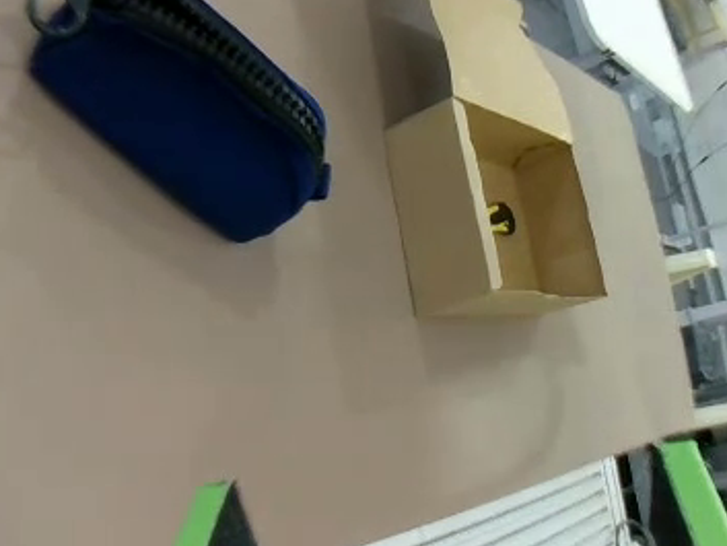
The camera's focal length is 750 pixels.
<question>Which of the point at <239, 178> and the point at <721, 176> is at the greater distance from the camera?</question>
<answer>The point at <721, 176></answer>
<question>Which of the point at <511, 481> and the point at <703, 56> is at the greater distance from the camera?</question>
<answer>The point at <703, 56></answer>
<question>Which of the point at <353, 207> and the point at <618, 219> is at the greater distance from the camera?</question>
<answer>The point at <618, 219></answer>
<question>Give the depth of the point at <703, 207> relative to the camera.</question>
<answer>3923 mm</answer>
<question>What's the 3D distance the point at <703, 207> to the point at <703, 56>?</question>
<answer>874 mm</answer>
